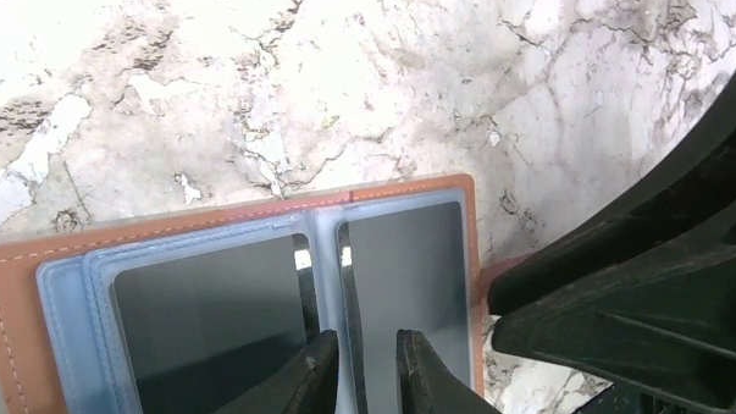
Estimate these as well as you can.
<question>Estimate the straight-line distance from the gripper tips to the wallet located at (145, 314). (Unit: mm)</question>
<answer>58</answer>
